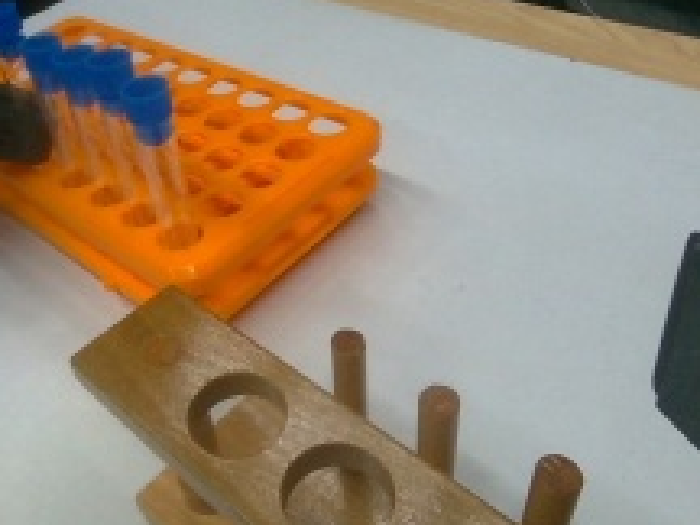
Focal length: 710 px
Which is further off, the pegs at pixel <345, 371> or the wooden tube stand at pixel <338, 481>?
pegs
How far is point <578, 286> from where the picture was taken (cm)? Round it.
30
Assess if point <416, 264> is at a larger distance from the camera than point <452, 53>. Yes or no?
no
